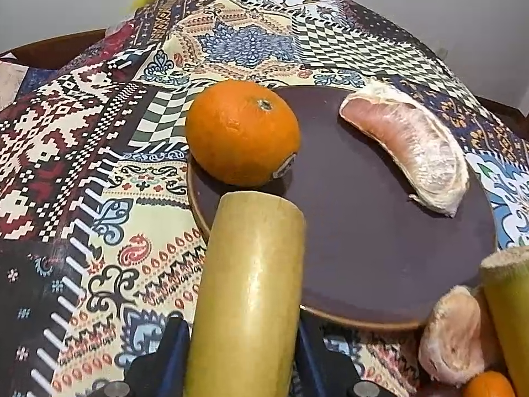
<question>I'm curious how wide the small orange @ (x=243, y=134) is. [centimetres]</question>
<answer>Approximately 5.9 cm.</answer>
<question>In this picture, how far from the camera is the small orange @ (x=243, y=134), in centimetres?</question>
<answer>I'd say 15.7 cm.</answer>
